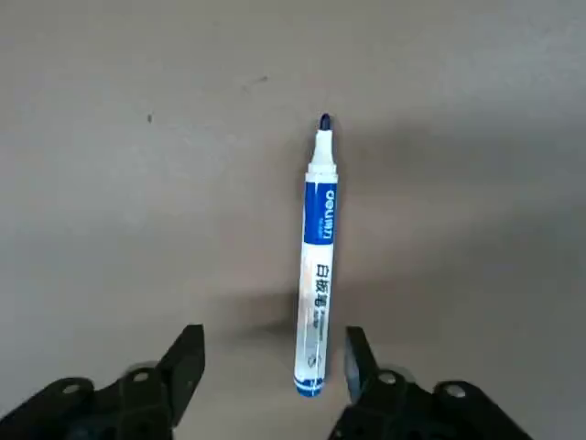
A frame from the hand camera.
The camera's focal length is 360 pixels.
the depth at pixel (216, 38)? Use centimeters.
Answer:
16.0 cm
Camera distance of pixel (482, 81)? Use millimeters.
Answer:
156 mm
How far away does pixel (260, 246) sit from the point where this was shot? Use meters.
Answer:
0.176 m
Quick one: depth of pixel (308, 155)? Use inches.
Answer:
6.6 in
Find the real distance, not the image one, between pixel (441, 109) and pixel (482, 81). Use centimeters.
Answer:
2.1 cm
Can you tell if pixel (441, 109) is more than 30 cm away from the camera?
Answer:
no
